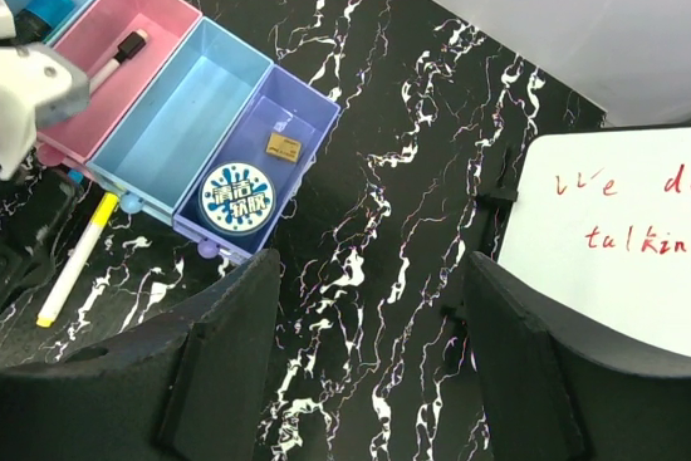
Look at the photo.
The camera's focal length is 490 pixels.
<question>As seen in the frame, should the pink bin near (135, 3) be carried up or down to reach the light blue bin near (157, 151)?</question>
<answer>down</answer>
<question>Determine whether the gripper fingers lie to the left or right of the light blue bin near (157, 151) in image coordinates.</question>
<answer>right</answer>
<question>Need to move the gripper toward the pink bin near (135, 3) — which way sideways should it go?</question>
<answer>left</answer>
